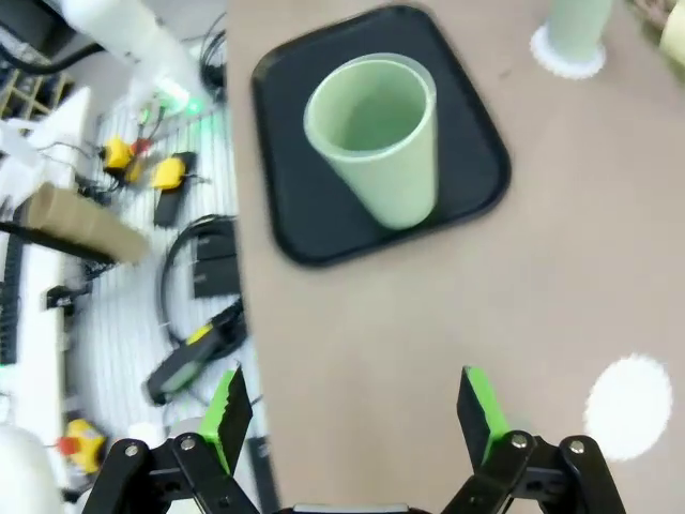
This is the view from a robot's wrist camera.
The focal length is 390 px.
(1) For this image, determine the depth of the bare coaster at column 632, row 407. Answer in mm. Number only.
Solution: 251
(2) Depth ordering question: the tray cup at column 375, row 133 in front of the spot at pixel column 302, row 343 relative to the camera? Yes or no?
Solution: Yes
(3) Say the depth of the spot at pixel column 488, row 401. Answer in mm. Number only.
Solution: 106
